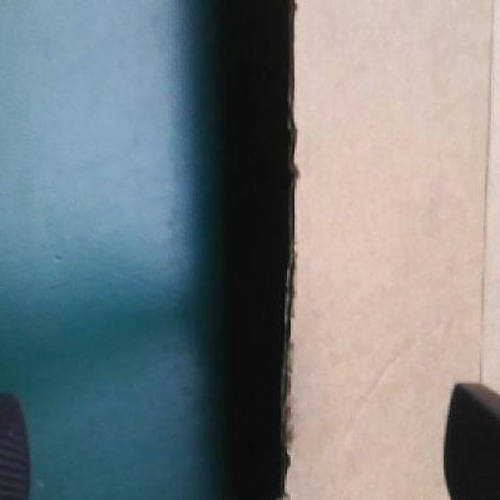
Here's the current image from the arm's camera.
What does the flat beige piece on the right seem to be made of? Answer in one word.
Cardboard
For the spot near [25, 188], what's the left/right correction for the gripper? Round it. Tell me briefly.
Best guess: 5 cm left.
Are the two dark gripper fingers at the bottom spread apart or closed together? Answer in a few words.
Spread apart
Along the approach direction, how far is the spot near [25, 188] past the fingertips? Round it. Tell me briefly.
About 3 cm along the axis.
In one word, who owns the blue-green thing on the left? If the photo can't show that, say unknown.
Unknown
